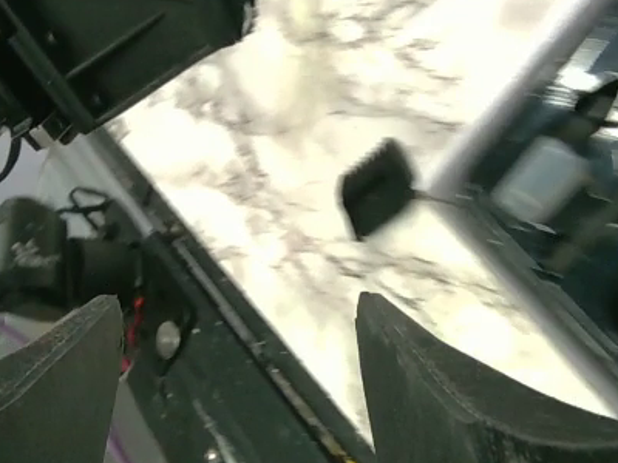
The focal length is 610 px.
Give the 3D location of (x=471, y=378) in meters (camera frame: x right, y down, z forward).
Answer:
(0.024, 0.022, 0.092)

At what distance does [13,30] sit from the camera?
0.23 meters

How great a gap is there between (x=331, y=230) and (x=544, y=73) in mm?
175

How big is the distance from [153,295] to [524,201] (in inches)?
13.87

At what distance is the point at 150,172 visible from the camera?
55.1 centimetres

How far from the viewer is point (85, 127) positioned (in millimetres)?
245

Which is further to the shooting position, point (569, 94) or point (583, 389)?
point (583, 389)

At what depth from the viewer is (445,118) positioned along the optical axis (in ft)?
1.09

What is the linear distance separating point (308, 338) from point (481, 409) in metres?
0.31

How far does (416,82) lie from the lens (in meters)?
0.35

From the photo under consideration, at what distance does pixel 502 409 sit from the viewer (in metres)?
0.08

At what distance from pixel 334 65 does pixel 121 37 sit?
7.35 inches

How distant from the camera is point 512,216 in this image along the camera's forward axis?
243 mm

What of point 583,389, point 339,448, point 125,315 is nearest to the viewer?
point 583,389

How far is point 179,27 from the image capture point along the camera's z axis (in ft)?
0.79

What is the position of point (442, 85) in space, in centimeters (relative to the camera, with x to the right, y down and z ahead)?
(7.3, -8.0, 33.7)

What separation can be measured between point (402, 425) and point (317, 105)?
32.9cm

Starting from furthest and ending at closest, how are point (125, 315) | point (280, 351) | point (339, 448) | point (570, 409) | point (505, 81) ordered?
point (125, 315)
point (280, 351)
point (339, 448)
point (505, 81)
point (570, 409)

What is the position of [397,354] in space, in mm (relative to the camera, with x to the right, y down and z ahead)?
(15, 20, 102)

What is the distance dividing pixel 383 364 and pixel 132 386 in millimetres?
460

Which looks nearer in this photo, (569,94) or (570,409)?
(570,409)

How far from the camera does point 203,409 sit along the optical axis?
1.466 feet

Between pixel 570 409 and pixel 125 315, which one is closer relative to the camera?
pixel 570 409
